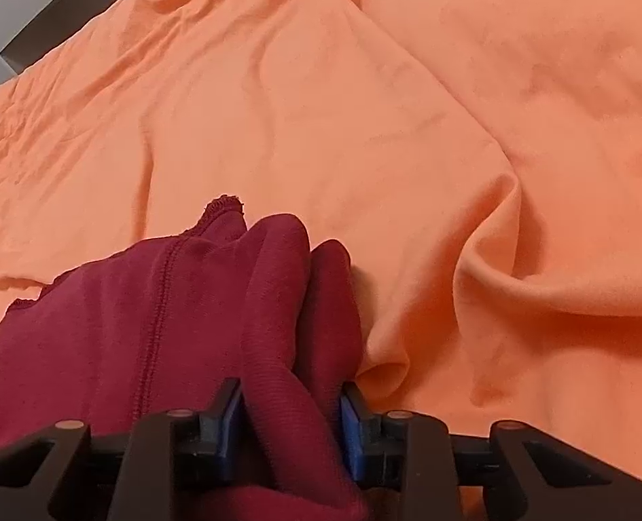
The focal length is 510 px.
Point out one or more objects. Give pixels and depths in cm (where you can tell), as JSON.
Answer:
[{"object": "orange bedsheet", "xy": [587, 129], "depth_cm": 20.3}, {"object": "dark red garment", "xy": [158, 331]}]

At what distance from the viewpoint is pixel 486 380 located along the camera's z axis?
0.519ft

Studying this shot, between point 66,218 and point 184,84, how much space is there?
0.635 ft

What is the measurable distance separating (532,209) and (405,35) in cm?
17.1

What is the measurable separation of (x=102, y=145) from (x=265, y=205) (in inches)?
14.14

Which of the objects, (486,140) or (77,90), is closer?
(486,140)

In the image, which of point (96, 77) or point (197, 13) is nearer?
point (197, 13)

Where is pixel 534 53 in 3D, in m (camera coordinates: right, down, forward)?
(0.111, -0.106, 0.227)

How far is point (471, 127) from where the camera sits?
0.749ft

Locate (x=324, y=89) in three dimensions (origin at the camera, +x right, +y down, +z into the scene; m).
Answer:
(0.003, -0.121, 0.344)

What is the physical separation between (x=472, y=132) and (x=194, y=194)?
0.673 ft

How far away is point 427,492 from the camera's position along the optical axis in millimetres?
68

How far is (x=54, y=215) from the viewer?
0.49 metres

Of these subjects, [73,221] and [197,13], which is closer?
[73,221]

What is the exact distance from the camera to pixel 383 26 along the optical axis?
328mm

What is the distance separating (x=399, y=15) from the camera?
0.32 m

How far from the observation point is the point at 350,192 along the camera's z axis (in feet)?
0.85

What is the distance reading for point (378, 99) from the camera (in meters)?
0.30
